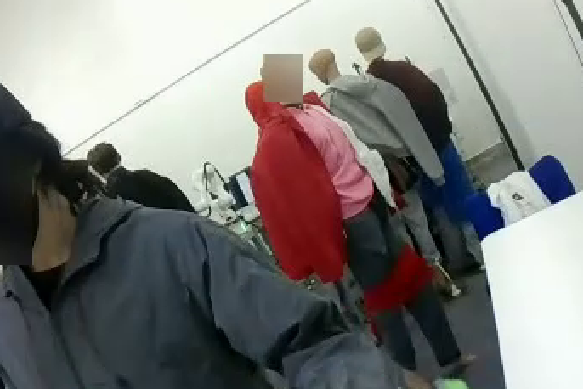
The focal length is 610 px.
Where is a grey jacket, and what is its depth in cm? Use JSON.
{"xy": [364, 101], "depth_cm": 305.4}
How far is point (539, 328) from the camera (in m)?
1.04
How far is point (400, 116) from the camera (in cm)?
303.4
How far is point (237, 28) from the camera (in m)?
4.42
